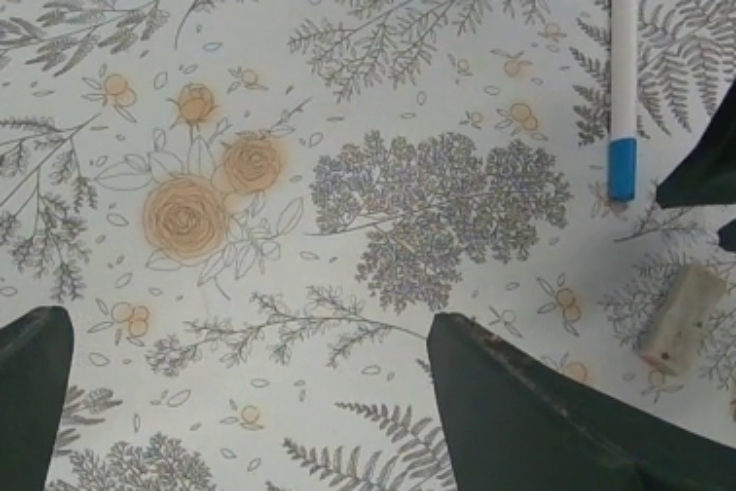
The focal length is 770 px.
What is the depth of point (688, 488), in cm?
6.5
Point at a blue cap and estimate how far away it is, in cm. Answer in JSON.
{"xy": [624, 151], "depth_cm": 38.1}
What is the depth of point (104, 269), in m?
0.341
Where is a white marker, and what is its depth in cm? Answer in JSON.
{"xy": [624, 4], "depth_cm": 40.0}
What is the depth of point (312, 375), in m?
0.344
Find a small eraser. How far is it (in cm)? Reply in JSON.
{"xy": [670, 343], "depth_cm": 35.9}
